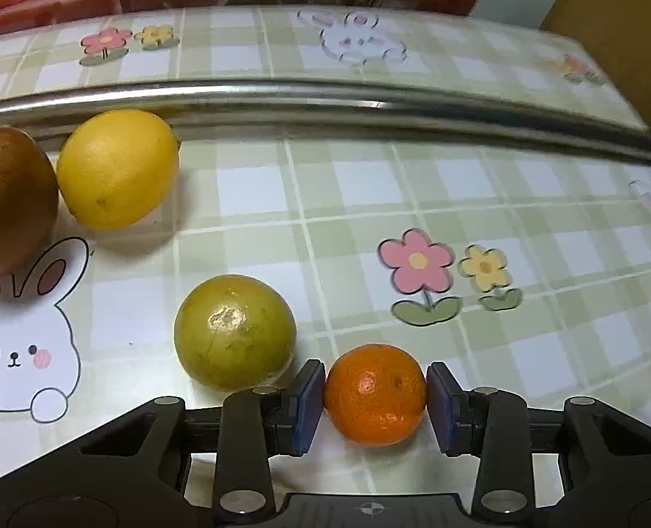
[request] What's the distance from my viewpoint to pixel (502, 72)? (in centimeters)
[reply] 33.3cm from the camera.
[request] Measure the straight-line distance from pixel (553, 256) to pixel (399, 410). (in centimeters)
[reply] That's roughly 16.1cm.
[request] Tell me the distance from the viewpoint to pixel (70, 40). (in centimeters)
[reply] Close to 26.9cm.
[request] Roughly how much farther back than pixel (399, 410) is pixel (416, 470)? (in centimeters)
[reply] 2.6cm more distance.
